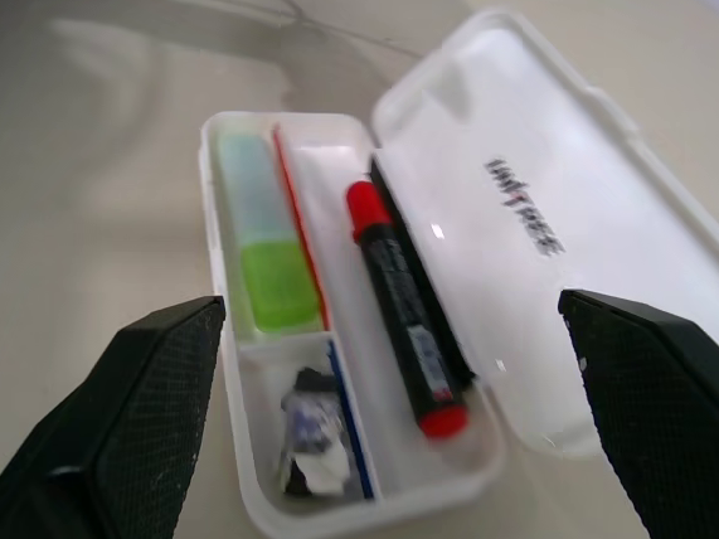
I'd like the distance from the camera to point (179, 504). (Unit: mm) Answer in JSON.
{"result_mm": 75}
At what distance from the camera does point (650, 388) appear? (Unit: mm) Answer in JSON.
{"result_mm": 72}
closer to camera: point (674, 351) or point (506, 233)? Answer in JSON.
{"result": "point (674, 351)"}
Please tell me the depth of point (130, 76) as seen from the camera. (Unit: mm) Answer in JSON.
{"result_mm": 307}
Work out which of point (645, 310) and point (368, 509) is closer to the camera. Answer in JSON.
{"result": "point (645, 310)"}
